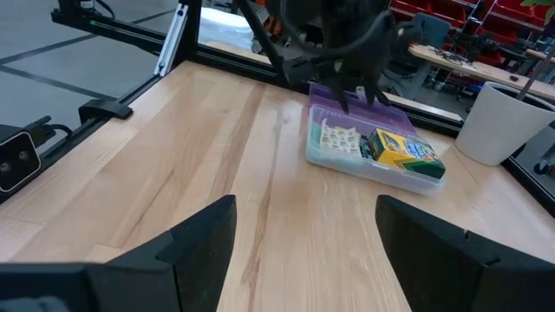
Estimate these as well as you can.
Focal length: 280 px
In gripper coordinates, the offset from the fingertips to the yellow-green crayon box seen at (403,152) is 6.7 inches right, 3.3 inches down and 11.5 inches forward.
